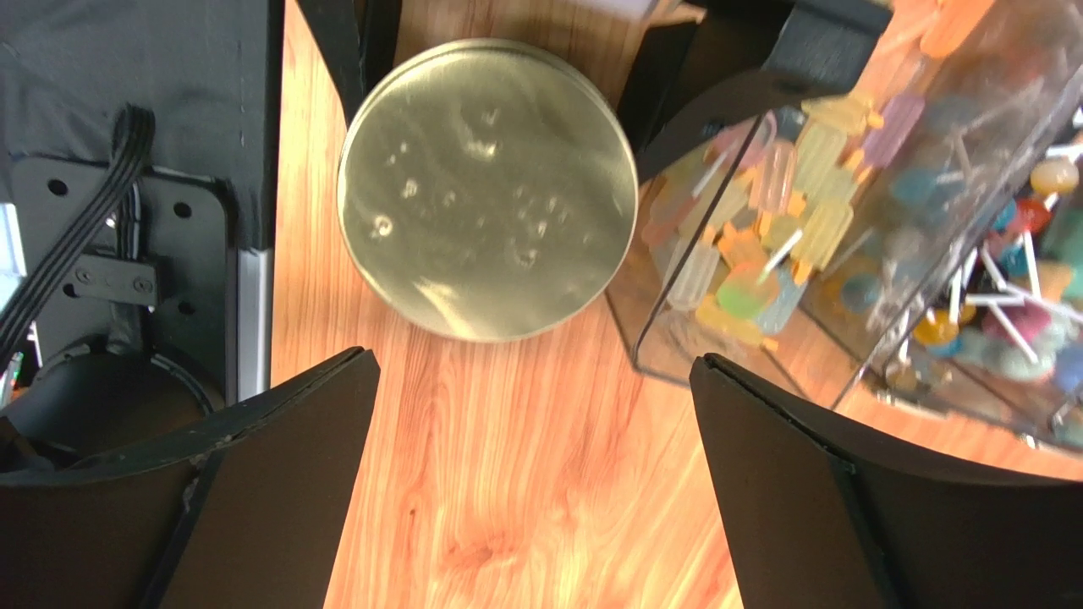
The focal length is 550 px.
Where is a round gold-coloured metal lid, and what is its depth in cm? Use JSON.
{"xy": [491, 184], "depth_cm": 14.6}
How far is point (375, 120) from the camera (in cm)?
13.6
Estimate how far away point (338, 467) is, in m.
0.124
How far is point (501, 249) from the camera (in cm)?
15.4
